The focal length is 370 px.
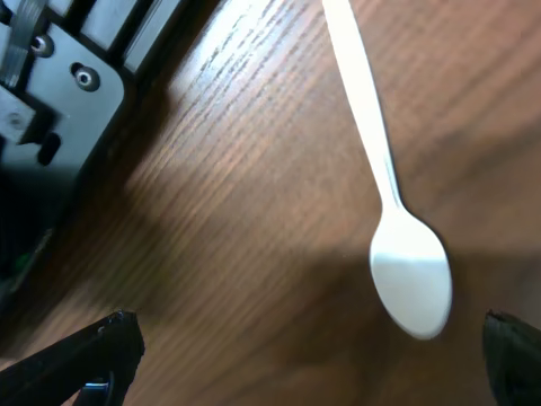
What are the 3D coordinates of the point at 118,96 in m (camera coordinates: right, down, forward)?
(-0.061, -0.043, 0.154)

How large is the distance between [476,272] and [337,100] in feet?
0.384

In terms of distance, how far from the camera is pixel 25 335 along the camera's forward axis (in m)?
0.231

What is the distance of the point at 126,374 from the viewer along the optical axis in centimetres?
9.6

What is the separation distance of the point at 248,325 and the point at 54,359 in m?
0.148

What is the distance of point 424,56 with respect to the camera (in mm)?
158

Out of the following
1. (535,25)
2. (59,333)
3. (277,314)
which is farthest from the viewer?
(59,333)

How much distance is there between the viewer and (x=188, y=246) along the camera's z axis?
7.86 inches

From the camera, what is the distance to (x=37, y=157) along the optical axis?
0.167m

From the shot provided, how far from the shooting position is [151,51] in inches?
6.24

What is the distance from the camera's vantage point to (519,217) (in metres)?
0.174

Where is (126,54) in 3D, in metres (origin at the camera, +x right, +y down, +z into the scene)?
(-0.059, -0.062, 0.159)

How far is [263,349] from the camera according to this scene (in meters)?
0.215

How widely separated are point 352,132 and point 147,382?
19.4cm

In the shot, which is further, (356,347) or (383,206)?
(356,347)

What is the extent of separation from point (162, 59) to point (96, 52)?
3.0 cm

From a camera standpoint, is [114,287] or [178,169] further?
[114,287]
